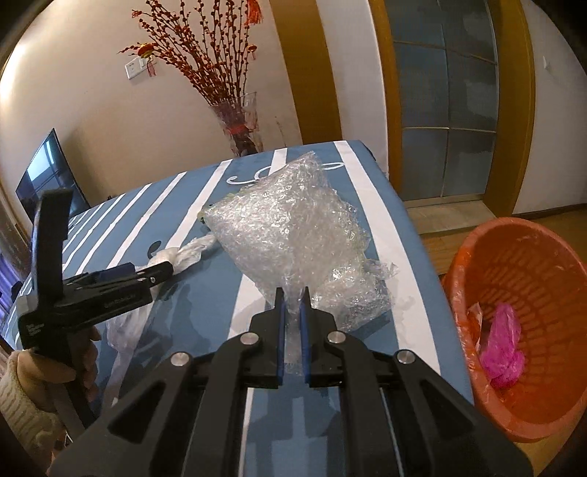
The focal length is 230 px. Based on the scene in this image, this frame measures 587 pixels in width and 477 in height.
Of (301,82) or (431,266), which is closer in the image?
(431,266)

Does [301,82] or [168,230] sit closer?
[168,230]

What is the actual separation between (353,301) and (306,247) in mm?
42

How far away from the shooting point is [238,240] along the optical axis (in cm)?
12.4

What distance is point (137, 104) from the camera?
2.297 ft

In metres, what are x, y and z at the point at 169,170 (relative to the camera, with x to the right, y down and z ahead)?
(-0.600, -0.332, 0.941)

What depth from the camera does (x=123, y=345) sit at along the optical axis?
0.541 feet

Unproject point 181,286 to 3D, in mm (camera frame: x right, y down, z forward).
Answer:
(-120, 52, 217)

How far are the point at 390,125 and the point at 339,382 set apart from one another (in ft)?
3.082

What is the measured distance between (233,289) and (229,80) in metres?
0.523

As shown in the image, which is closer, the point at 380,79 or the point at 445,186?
the point at 380,79

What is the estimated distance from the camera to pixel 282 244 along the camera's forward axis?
0.114m

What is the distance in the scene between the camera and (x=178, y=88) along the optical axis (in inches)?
26.85

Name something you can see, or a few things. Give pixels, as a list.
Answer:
- orange basket (528, 257)

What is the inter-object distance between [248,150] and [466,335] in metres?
0.609

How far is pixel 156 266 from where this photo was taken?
0.616 feet

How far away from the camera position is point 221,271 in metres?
0.225

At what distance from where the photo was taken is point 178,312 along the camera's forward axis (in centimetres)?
19.2
